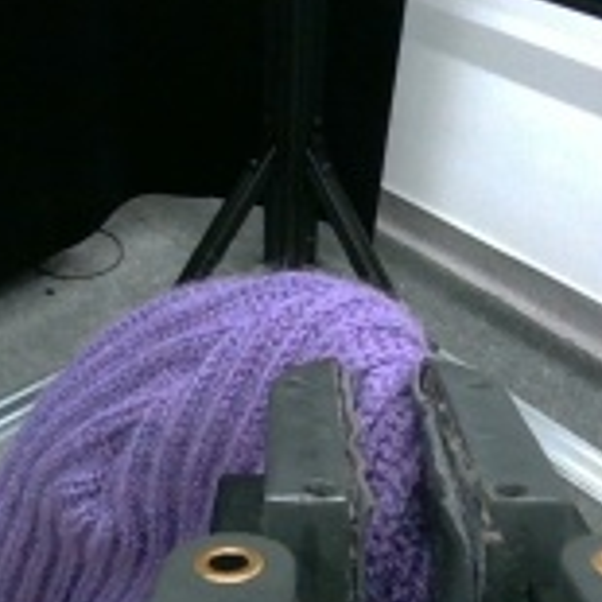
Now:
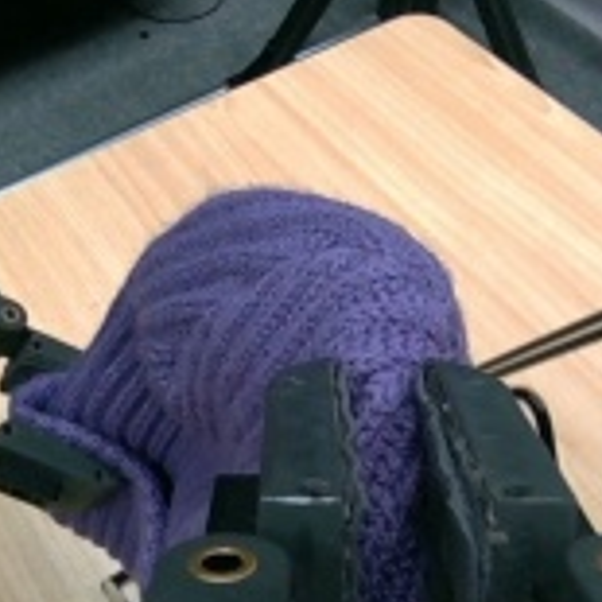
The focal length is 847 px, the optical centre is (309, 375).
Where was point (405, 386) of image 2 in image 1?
moved
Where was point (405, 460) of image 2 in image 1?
moved
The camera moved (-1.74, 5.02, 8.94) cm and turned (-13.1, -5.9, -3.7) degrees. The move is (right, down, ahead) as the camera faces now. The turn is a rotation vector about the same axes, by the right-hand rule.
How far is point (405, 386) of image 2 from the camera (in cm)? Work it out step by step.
Same point in image 1: it moved, so can't triangulate
Estimated depth ≈ 11.6 cm
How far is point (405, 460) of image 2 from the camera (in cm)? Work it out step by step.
Same point in image 1: it moved, so can't triangulate
Estimated depth ≈ 10.2 cm
